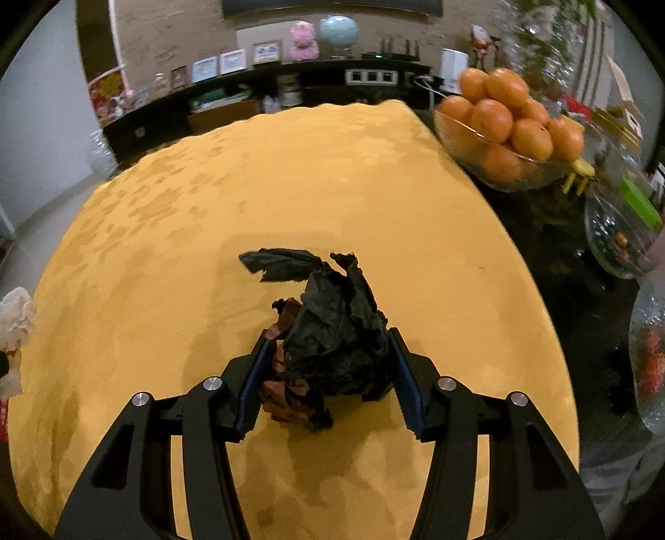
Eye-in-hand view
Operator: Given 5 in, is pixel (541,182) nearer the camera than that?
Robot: no
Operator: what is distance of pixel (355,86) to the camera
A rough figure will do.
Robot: Pixel (355,86) sits about 91 cm away.
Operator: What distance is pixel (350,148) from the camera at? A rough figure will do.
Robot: Pixel (350,148) sits about 30 cm away.
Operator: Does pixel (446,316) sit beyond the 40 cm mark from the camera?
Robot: no
